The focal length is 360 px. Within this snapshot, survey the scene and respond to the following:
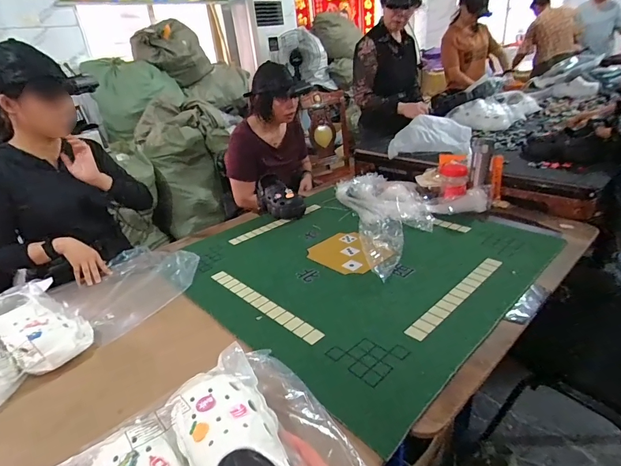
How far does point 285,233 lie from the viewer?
4.194ft

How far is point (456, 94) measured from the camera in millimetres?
2377

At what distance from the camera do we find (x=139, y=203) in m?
1.318

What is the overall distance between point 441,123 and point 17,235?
1807 millimetres

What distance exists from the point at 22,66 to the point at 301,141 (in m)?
1.206

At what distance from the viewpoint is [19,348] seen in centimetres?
73.4

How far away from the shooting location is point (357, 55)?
1.993m

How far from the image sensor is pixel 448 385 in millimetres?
634

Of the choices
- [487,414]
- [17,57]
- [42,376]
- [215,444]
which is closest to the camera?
[215,444]

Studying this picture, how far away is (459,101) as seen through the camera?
2408mm

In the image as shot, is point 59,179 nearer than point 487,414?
Yes

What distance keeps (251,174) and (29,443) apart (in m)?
1.280

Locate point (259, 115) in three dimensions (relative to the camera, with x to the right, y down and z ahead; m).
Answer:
(-0.240, -0.549, 1.677)

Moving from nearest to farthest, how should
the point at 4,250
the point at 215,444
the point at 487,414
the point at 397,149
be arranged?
the point at 215,444, the point at 4,250, the point at 487,414, the point at 397,149

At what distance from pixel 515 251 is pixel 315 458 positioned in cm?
93.8

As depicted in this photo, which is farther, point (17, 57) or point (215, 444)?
point (17, 57)

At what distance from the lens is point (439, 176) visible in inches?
56.53

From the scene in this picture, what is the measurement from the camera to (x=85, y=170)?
113.2 centimetres

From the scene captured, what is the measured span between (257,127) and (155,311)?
1060 millimetres

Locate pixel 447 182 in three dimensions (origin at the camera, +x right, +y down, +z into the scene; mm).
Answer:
(525, -195, 1391)

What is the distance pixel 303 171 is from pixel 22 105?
1262 mm

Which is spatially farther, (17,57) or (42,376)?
(17,57)

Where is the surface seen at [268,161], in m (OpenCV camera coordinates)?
(-0.202, -0.345, 1.722)
